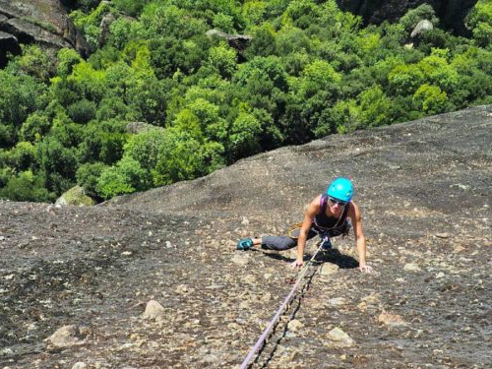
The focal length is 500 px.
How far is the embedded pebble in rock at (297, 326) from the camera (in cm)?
655.5
